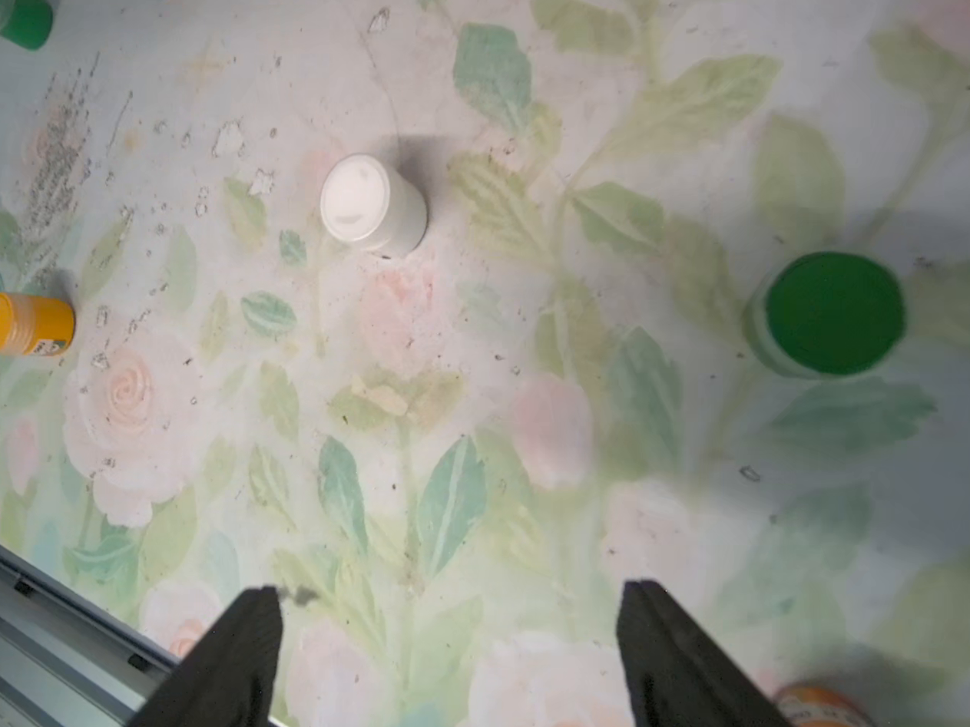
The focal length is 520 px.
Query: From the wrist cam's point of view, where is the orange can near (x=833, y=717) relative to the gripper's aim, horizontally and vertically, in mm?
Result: 110 millimetres right; 71 millimetres down.
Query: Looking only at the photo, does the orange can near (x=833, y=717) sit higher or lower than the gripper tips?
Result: Lower.
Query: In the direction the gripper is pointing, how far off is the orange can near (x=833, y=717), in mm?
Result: 20 millimetres.
